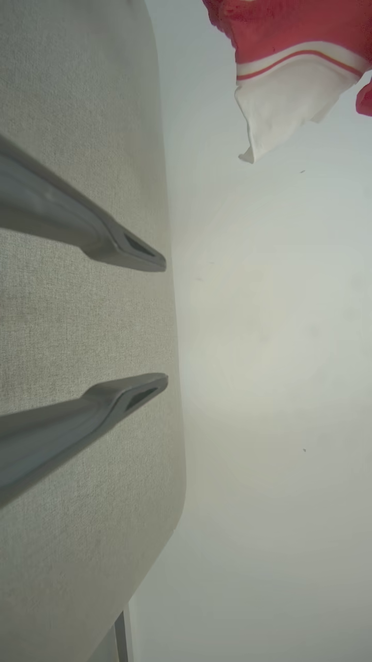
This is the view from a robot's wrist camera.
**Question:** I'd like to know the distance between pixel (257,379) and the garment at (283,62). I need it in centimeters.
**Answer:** Between pixel (257,379) and the garment at (283,62), the distance is 49.5 cm.

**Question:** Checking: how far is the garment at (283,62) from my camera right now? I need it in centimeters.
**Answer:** The garment at (283,62) lies at roughly 21.9 cm from the camera.

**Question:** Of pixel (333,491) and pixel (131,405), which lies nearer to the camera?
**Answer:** Of pixel (333,491) and pixel (131,405), the shallower in depth is pixel (131,405).

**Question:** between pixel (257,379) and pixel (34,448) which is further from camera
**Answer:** Looking at pixel (257,379) and pixel (34,448), the one further back is pixel (257,379).

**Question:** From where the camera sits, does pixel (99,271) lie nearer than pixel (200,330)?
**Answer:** Yes

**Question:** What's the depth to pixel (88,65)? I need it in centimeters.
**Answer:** The distance from the camera to pixel (88,65) is 28.9 cm.

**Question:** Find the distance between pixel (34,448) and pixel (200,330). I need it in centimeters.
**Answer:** The 3D distance between pixel (34,448) and pixel (200,330) comes to 56.3 cm.

